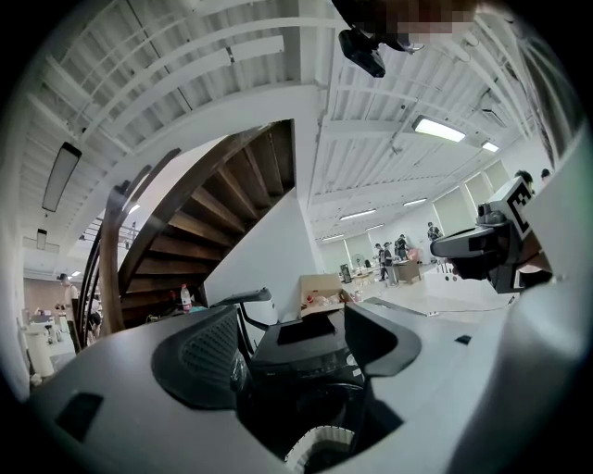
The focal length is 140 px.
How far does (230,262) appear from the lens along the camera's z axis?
6.341ft

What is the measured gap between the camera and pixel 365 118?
122.0 centimetres

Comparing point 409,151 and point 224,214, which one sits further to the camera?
point 409,151

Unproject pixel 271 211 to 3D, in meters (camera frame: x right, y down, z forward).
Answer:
(-0.349, -0.347, 2.082)

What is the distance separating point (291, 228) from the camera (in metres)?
2.072

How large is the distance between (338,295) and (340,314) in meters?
0.825

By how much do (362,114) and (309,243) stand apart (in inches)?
70.58

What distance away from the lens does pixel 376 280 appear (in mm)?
5040

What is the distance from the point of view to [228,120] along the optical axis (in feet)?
2.569

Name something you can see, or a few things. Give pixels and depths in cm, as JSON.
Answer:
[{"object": "machine", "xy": [310, 356], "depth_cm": 50.1}]

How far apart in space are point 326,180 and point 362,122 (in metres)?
1.200

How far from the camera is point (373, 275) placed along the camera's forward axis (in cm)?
497.9

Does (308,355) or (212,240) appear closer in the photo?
(308,355)

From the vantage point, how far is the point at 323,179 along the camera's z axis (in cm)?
234.5

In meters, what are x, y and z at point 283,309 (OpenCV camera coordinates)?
(-0.169, 1.064, 1.830)

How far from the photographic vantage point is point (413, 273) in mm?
3776

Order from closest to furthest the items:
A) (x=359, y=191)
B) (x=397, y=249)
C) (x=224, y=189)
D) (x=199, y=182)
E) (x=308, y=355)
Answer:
(x=308, y=355) → (x=199, y=182) → (x=224, y=189) → (x=359, y=191) → (x=397, y=249)

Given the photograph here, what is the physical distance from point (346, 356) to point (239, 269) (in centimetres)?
176.9
